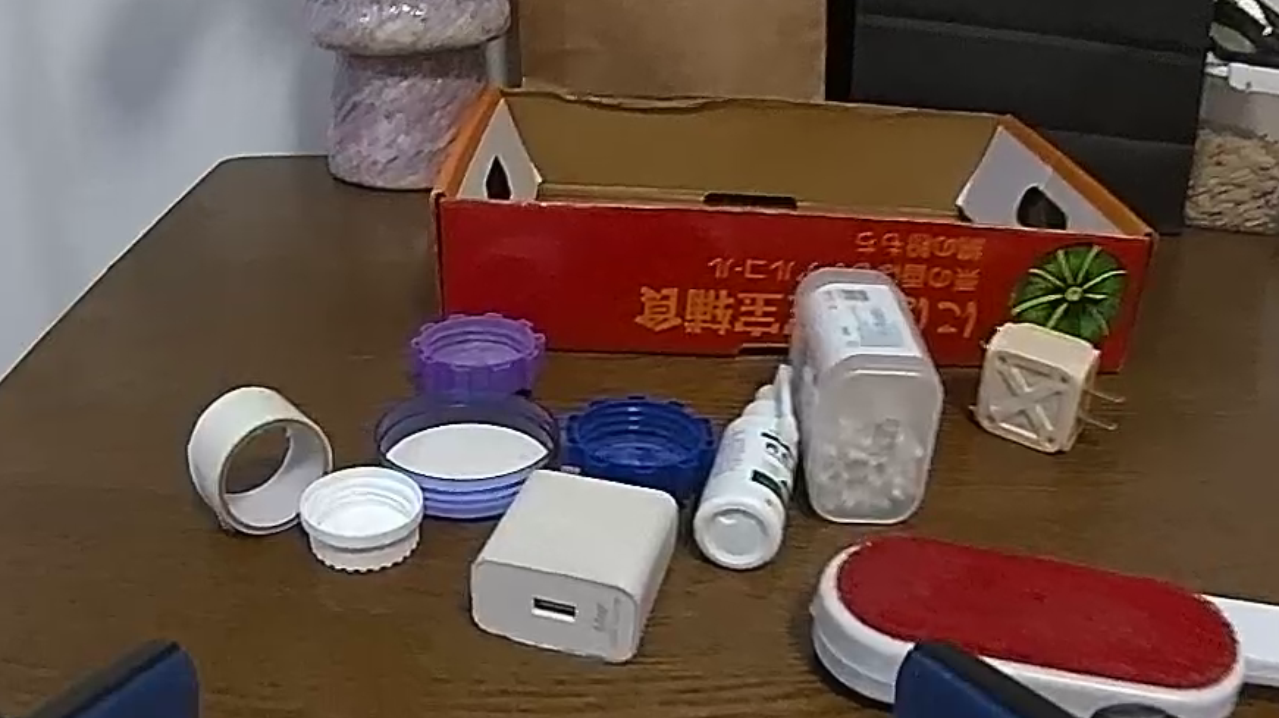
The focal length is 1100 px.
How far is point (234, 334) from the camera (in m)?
0.51
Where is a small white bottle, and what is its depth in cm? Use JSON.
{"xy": [745, 479], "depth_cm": 34.7}
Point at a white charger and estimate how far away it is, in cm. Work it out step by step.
Pixel: (571, 585)
Opposite edges: (484, 542), (661, 584)
Span in the image = √((661 − 484)² + (584 − 542)²) = 182 px
True span ≈ 5.3 cm
Distance from the camera = focal length × true span / span in the image = 1100 × 5.3 / 182 = 32.0 cm
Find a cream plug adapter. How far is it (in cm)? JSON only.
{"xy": [1035, 386], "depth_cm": 40.8}
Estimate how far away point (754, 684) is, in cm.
30.2
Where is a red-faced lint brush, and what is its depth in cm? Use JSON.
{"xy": [1040, 618], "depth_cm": 28.1}
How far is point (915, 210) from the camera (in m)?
0.67
